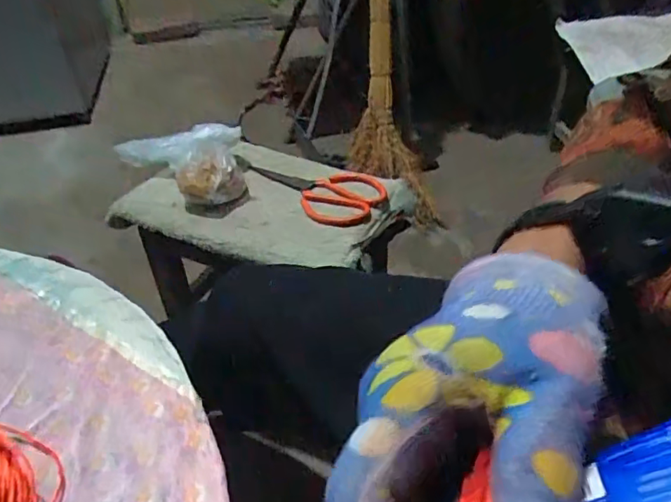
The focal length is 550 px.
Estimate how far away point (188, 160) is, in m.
0.684
